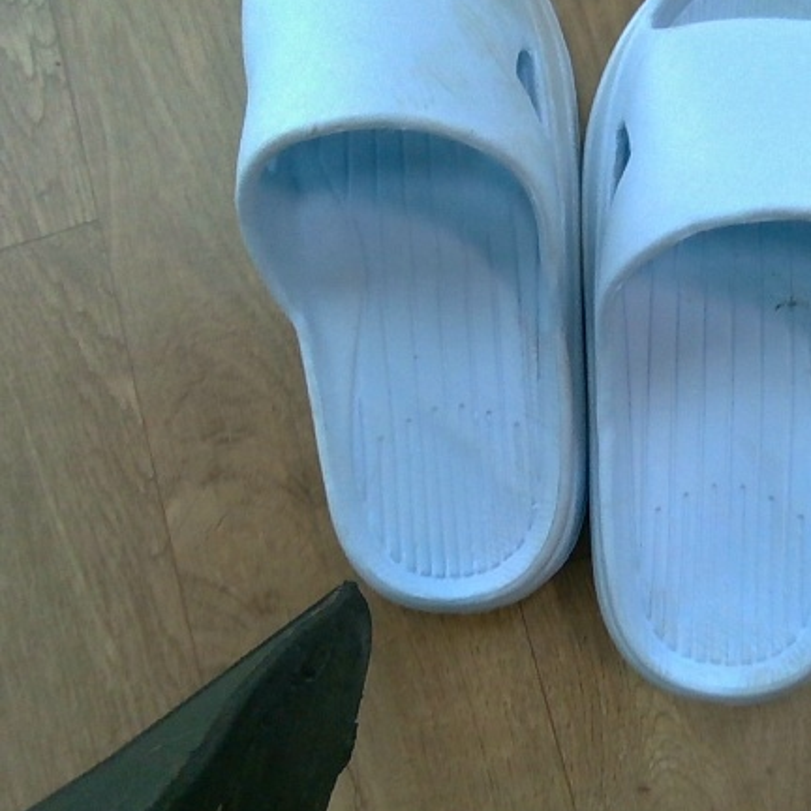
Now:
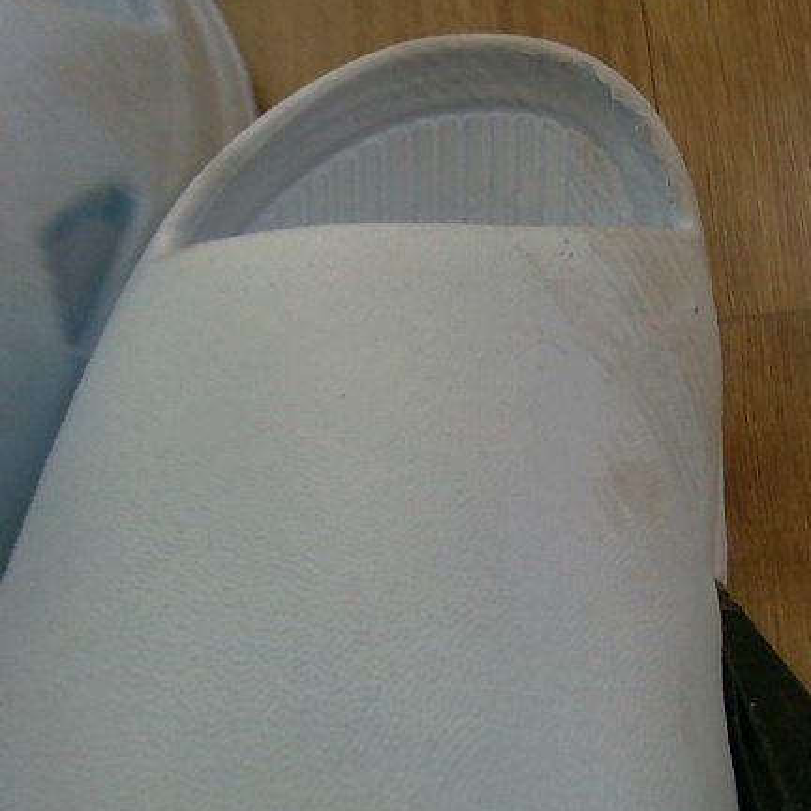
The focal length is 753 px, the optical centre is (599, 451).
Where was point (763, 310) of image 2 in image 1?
hidden
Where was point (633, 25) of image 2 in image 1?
out of view
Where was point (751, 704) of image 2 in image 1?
on the gripper
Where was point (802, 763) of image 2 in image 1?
on the gripper
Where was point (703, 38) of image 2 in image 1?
out of view
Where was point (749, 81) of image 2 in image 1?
out of view
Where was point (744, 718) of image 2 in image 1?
on the gripper
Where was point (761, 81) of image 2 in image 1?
out of view
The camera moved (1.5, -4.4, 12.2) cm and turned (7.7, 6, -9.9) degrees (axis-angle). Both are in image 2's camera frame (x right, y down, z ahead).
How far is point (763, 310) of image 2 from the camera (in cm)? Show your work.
Match in image 1: hidden, so can't triangulate
Depth ≈ 15.9 cm
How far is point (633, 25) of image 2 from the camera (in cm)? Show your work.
Match in image 1: out of view, so can't triangulate
Depth ≈ 17.3 cm
